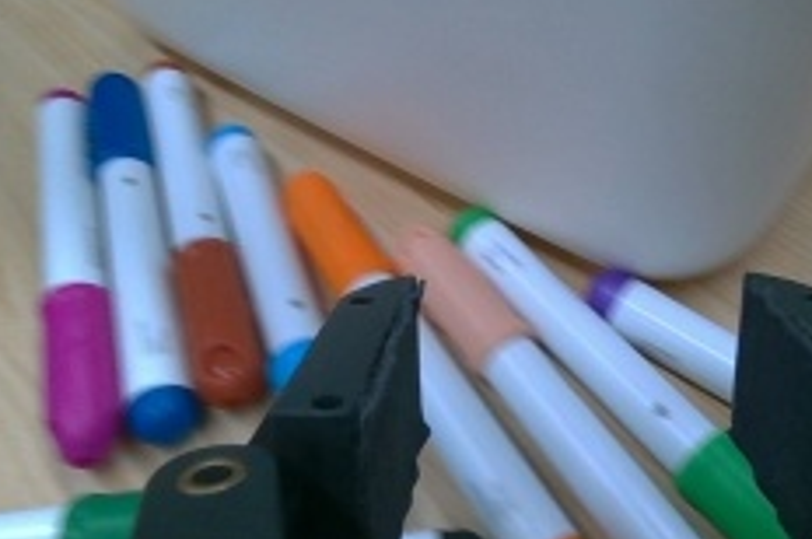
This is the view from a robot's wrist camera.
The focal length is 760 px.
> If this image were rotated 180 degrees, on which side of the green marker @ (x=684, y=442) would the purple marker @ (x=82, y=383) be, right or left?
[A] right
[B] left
A
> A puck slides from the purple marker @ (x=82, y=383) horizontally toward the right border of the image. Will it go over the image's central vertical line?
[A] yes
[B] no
A
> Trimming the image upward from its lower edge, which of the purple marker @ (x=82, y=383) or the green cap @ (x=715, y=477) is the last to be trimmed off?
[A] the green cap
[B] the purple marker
B
